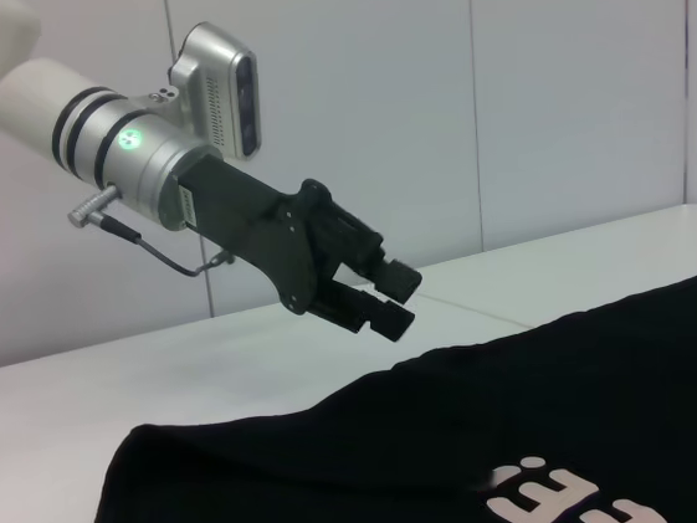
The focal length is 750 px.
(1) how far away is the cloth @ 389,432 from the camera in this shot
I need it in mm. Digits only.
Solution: 485
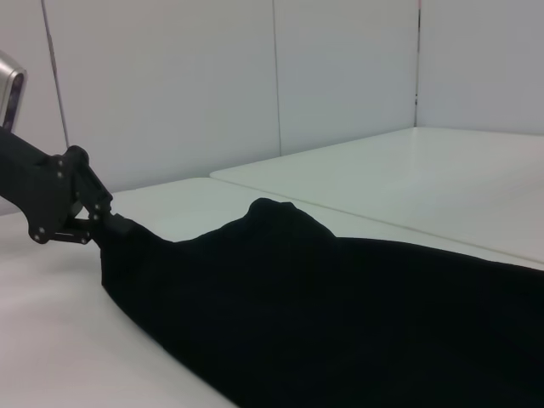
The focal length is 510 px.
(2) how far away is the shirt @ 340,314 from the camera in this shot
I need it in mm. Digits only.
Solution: 372
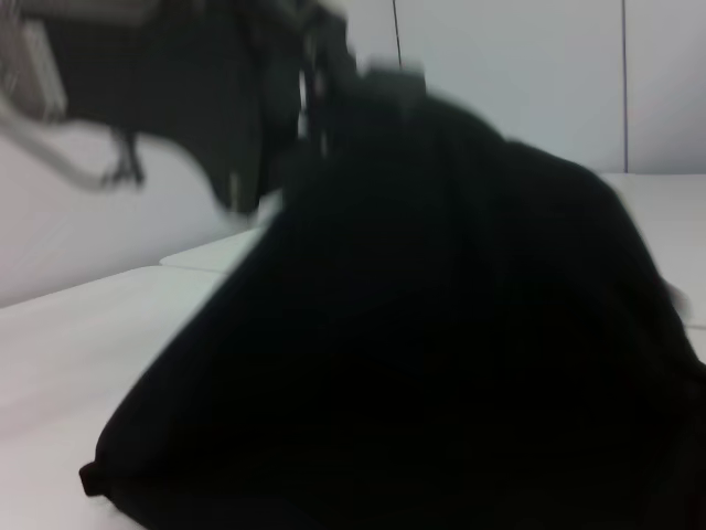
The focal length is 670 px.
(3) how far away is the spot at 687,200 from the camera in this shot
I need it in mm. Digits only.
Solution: 807
